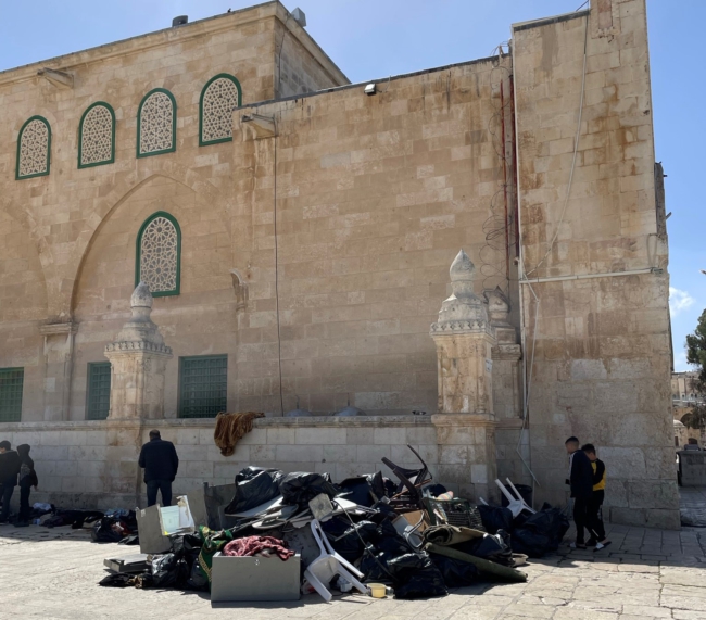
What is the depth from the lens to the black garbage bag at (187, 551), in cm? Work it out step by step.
Edge pixels: (188, 534), (188, 572)
Physical size across the view ~ 35.1 cm
Size in the image = 572 - 534 = 38 px
Focal length ~ 750 px
Distance from the camera = focal length * physical size / size in the image = 750 * 35.1 / 38 = 692.8 cm
